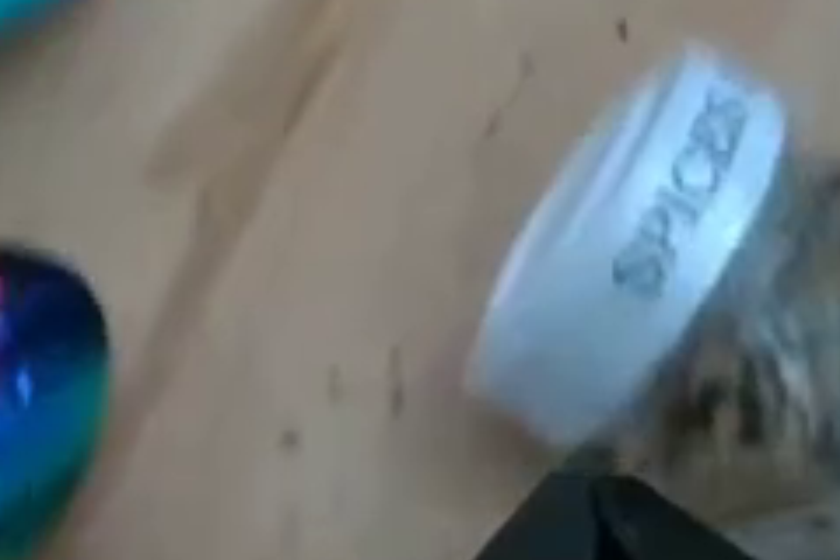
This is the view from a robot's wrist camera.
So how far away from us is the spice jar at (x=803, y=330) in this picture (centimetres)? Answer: 10.8 cm
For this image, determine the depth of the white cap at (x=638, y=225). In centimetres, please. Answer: 10.5 cm
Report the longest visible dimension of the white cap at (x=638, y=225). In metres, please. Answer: 0.042 m
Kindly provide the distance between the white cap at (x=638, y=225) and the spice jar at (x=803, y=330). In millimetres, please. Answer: 19 mm
